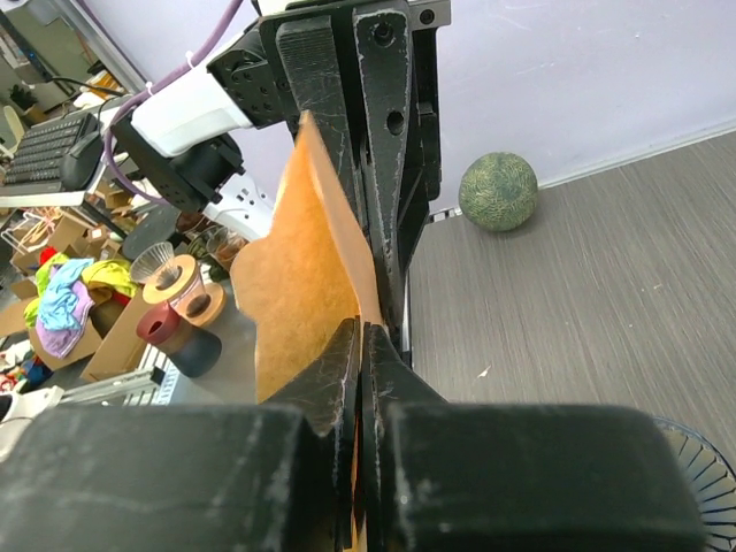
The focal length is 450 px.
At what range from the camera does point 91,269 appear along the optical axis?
5.643ft

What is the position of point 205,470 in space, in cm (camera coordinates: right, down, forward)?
(-1.2, 1.4, 3.1)

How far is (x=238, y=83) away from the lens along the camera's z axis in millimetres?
321

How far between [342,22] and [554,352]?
50.7 cm

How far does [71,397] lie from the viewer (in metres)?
0.92

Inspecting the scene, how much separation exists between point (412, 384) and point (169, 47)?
0.76 meters

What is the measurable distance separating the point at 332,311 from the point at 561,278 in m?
0.57

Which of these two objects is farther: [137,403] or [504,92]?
[137,403]

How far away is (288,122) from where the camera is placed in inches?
8.17

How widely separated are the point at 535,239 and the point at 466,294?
139 mm

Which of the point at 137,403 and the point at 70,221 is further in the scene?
the point at 70,221

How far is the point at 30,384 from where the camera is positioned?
1.49 m

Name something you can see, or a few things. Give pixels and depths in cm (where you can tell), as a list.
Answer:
- green ball (498, 192): 65.5 cm
- filter (306, 288)

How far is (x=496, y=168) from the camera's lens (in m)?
0.66

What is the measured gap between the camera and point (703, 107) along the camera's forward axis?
721 millimetres

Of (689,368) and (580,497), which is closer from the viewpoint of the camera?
(580,497)

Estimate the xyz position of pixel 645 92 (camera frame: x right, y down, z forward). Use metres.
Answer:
(0.438, -0.290, 0.707)

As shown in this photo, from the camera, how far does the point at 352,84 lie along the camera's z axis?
182 mm
